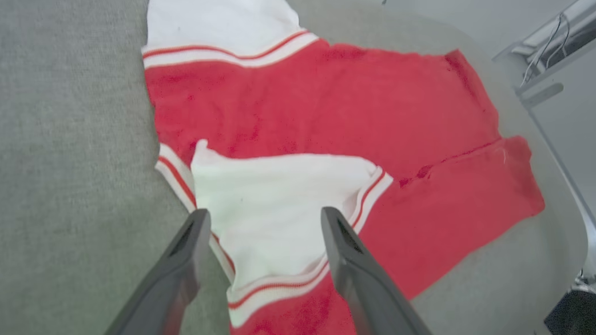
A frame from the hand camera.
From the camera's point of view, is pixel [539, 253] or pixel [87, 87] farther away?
pixel [539, 253]
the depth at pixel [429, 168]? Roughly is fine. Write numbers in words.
two hundred ninety millimetres
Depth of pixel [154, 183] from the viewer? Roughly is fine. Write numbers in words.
one hundred sixty millimetres
